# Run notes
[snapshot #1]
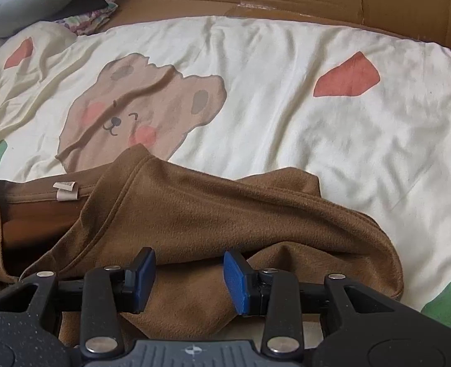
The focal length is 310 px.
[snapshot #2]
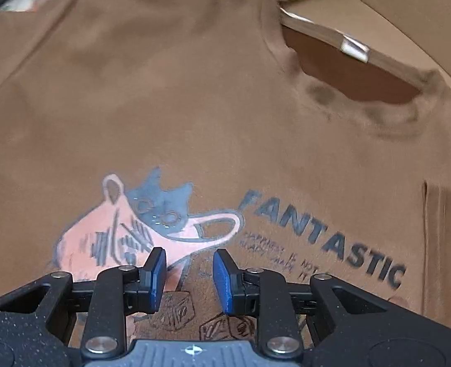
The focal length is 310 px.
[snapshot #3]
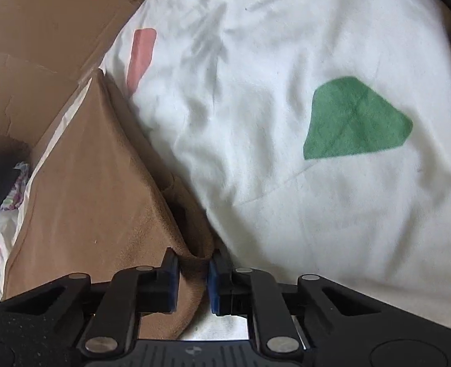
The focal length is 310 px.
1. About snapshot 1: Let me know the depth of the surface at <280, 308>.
0.073 meters
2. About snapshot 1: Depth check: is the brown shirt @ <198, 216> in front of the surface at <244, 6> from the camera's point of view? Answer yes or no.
yes
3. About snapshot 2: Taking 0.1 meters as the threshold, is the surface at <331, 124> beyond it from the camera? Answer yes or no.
yes
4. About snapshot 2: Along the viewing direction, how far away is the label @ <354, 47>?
0.257 meters
